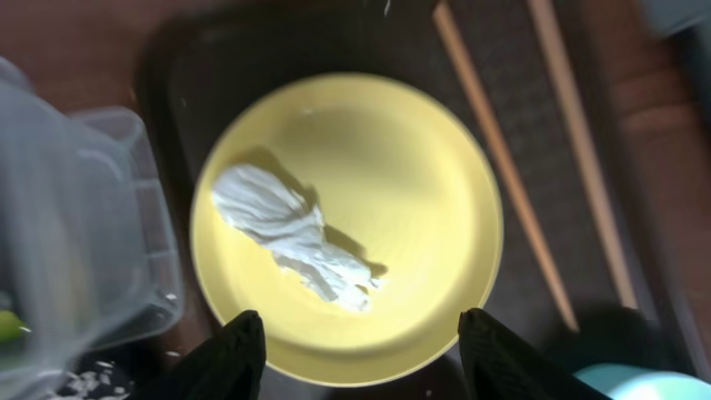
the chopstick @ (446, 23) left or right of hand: Right
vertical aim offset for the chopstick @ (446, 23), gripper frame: 73 mm up
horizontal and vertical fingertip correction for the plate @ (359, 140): 1 mm right; 4 mm up
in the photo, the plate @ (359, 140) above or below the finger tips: Above
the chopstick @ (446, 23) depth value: 247 mm
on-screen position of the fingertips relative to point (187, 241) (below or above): Below
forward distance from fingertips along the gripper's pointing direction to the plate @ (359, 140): 156 mm
